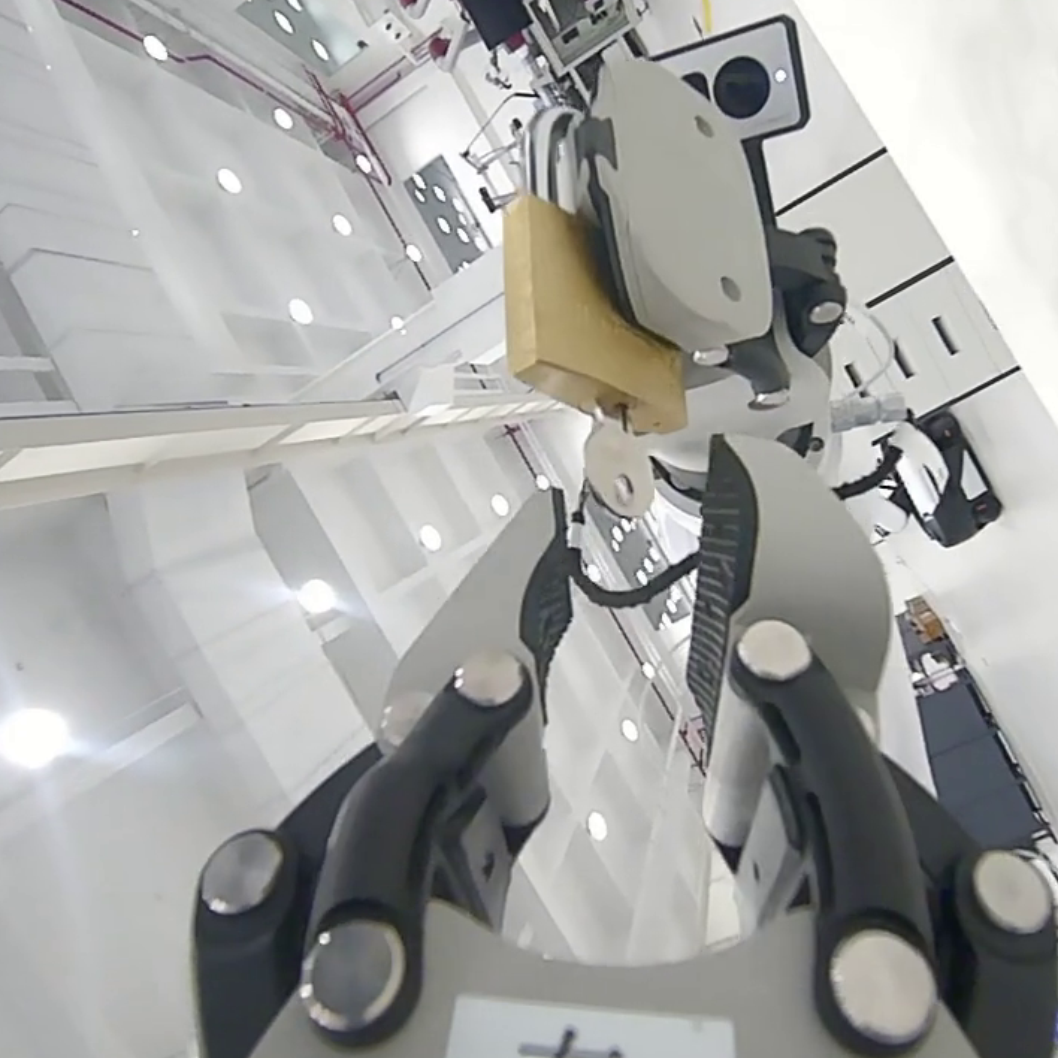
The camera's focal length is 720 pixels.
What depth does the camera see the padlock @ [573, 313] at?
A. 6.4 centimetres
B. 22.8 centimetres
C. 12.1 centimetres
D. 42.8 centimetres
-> C. 12.1 centimetres
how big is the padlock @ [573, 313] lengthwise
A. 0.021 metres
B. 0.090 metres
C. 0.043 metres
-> C. 0.043 metres
